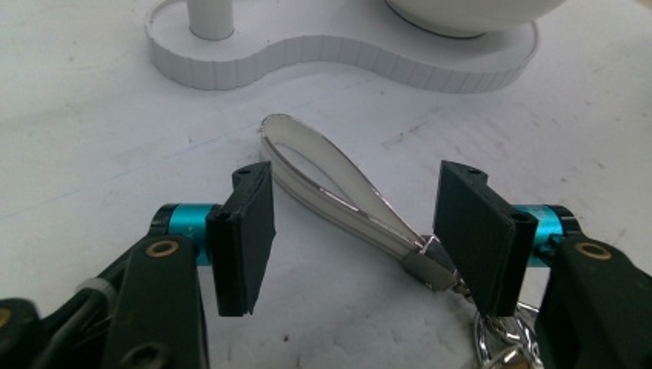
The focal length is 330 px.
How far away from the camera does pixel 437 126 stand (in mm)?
171

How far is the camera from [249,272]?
0.07 m

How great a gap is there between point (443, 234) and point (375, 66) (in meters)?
0.12

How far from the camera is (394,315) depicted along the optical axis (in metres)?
0.11

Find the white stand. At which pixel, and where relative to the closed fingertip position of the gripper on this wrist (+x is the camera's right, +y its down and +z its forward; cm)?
[346, 59], offset (0.2, -7.6, 6.8)

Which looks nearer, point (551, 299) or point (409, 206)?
point (551, 299)

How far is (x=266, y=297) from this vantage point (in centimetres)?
10.9

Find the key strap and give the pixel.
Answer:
(339, 188)

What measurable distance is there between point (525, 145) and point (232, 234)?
0.555 feet

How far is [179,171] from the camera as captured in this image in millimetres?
129

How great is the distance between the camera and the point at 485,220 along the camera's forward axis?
0.07 meters

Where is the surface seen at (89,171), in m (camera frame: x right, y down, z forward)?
(-0.087, -0.005, 0.122)

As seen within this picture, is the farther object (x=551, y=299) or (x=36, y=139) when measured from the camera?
(x=36, y=139)

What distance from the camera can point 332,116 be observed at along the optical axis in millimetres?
161

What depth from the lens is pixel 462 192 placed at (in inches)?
3.32

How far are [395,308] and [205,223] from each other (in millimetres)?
75

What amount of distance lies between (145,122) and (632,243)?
0.22 meters

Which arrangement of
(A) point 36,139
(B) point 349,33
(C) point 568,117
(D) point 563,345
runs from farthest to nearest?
(C) point 568,117
(B) point 349,33
(A) point 36,139
(D) point 563,345

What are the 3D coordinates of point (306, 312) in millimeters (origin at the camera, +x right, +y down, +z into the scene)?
(-6, 42, 109)
